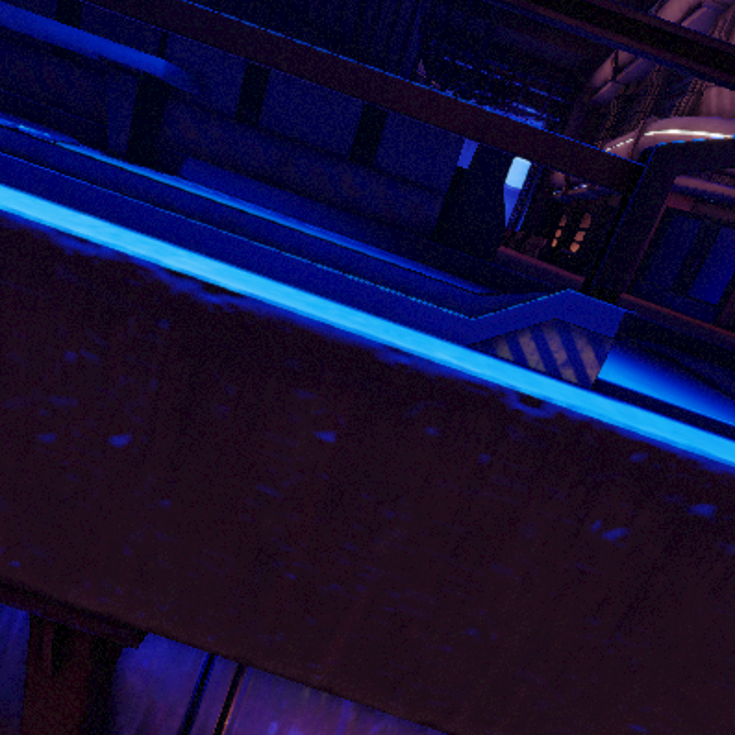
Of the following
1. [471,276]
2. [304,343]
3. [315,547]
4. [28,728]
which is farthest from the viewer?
[471,276]

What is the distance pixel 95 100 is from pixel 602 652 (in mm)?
5637

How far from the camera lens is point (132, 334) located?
3.04 feet

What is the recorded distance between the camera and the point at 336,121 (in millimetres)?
5064

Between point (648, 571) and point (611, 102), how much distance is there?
30.5 metres

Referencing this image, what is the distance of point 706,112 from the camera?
16721mm

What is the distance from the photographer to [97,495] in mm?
1001

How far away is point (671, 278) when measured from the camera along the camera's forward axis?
679 inches

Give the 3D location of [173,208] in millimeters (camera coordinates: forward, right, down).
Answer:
(1066, -333, -267)

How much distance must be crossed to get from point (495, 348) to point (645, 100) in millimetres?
25280

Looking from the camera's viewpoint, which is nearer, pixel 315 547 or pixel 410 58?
pixel 315 547

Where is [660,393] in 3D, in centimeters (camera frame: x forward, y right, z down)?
(228, 114, 11)

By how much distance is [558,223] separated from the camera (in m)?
32.3

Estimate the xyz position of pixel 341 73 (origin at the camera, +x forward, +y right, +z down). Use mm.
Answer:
(995, -39, -456)

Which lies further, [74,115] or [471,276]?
[74,115]

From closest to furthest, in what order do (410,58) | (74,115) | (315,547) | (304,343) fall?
(304,343), (315,547), (74,115), (410,58)

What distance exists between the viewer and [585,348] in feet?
3.41

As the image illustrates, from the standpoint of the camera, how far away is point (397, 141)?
504cm

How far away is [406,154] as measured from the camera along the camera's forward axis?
5.06 m

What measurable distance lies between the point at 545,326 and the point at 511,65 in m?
38.6

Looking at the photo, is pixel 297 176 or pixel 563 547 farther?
pixel 297 176

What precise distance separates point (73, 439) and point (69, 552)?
0.73ft

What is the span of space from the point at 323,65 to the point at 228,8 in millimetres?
6585
